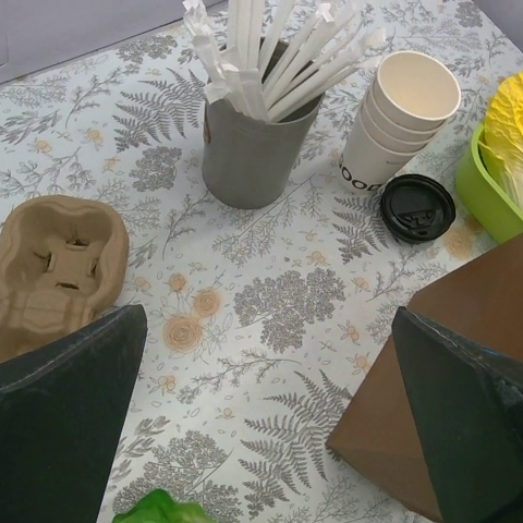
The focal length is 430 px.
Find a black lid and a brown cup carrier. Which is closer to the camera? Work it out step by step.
Black lid: at (418, 211), depth ≈ 53.7 cm
Brown cup carrier: at (60, 256), depth ≈ 41.4 cm
Comparison: 41.4 < 53.7
Answer: brown cup carrier
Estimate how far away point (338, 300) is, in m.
0.49
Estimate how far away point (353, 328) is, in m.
0.49
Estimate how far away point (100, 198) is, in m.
0.48
